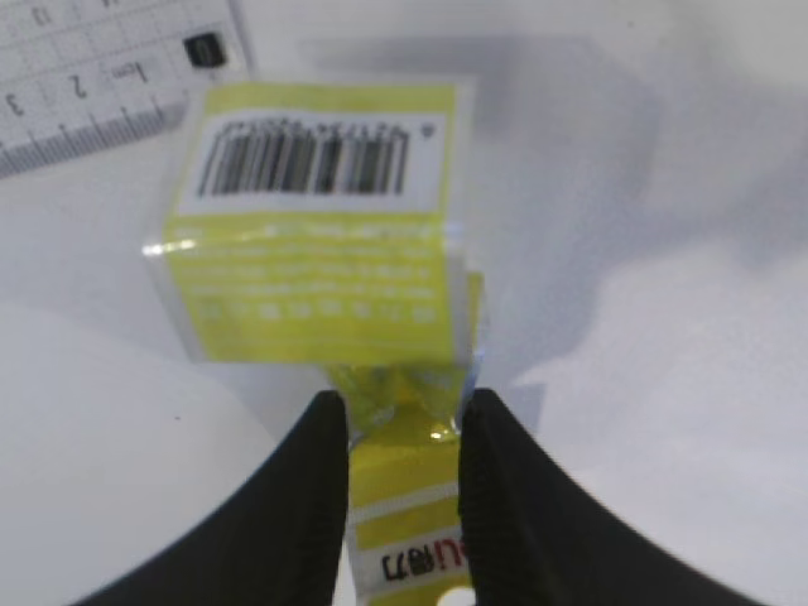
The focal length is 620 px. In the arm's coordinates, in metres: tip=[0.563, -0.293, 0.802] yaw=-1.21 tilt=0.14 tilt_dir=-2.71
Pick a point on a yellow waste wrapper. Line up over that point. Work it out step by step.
Yellow waste wrapper: at (317, 241)
Going straight down, the gripper lands at: (400, 410)
Offset right in the picture ~ -0.011 m
Offset up in the picture ~ 0.049 m
Picture right, in the arm's axes = (cos(yaw), sin(yaw)) = (cos(-1.21), sin(-1.21)) = (0.353, -0.936)
Picture up, in the arm's axes = (-sin(yaw), cos(yaw)) = (0.936, 0.353)
Move = offset right * picture right + offset up * picture up = -0.011 * (0.353, -0.936) + 0.049 * (0.936, 0.353) = (0.042, 0.028) m
New position = tip + move = (0.563, -0.293) + (0.042, 0.028) = (0.605, -0.265) m
Length of the move = sqrt(0.042**2 + 0.028**2) = 0.050 m
Lined up already (within 0.02 m)? 0.050 >= 0.02, so no
